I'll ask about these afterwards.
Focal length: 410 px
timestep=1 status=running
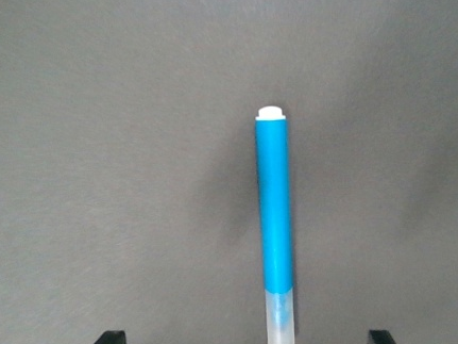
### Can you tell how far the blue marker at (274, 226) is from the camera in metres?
0.212

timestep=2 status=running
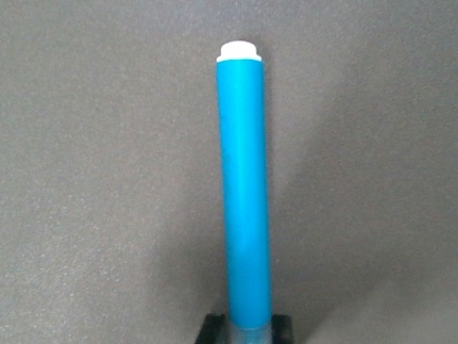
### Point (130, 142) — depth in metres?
0.150

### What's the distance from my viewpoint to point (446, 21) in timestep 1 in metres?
0.210

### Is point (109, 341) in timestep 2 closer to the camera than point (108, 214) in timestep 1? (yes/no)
Yes.

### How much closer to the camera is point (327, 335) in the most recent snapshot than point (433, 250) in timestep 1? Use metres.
0.068

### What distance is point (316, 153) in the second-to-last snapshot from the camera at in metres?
0.218

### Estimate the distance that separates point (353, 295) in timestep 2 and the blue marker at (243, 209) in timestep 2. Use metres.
0.059

